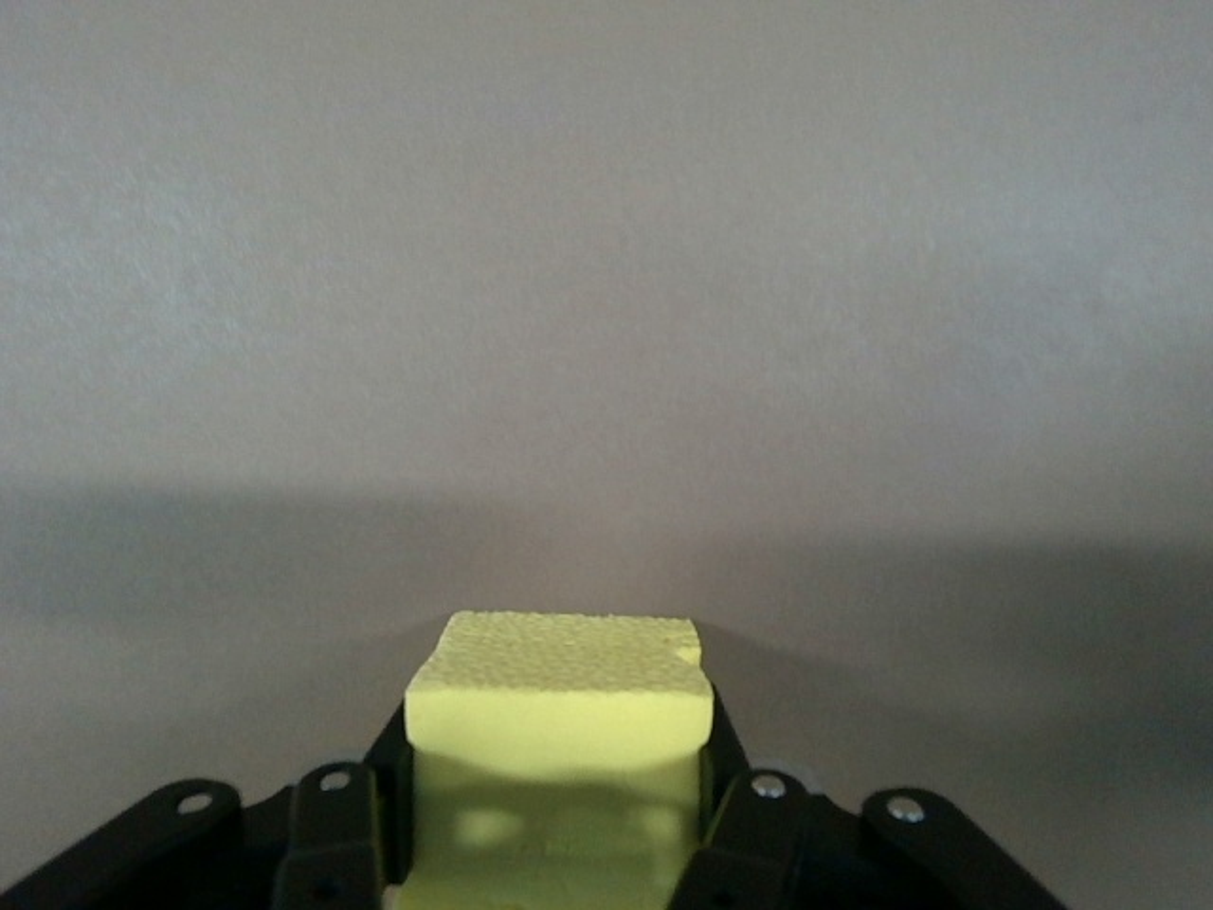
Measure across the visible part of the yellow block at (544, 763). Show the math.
Real span ≈ 4.9 cm
Endpoints: (417, 759), (695, 769)
Span in pixels = √((695 − 417)² + (769 − 759)²) = 278 px
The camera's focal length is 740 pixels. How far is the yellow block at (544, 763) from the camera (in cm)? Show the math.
Distance = focal length × real span / span in pixels = 740 × 4.9 / 278 = 13.0 cm
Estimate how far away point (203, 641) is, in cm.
18.1
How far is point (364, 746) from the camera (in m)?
0.183
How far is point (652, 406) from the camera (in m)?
0.179
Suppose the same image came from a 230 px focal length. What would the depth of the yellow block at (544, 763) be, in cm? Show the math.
Distance = focal length × real span / span in pixels = 230 × 4.9 / 278 = 4.1 cm
